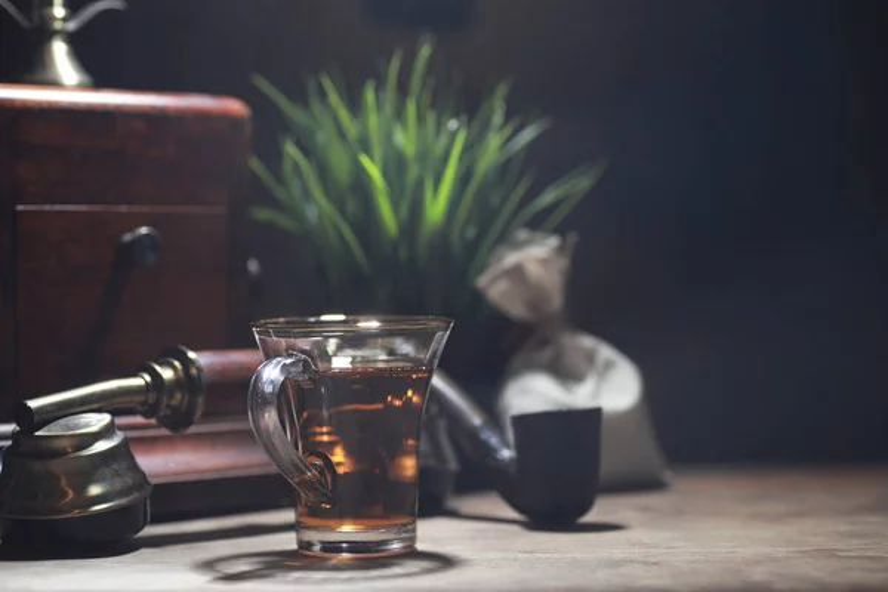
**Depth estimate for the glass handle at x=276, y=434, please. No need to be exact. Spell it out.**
Eighty-three centimetres

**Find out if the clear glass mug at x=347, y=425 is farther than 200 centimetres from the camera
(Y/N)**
N

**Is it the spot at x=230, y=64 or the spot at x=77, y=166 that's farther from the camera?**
The spot at x=230, y=64

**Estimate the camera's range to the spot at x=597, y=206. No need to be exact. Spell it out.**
One hundred twenty-seven centimetres

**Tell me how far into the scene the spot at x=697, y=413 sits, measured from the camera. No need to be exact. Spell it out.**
One hundred twenty-seven centimetres

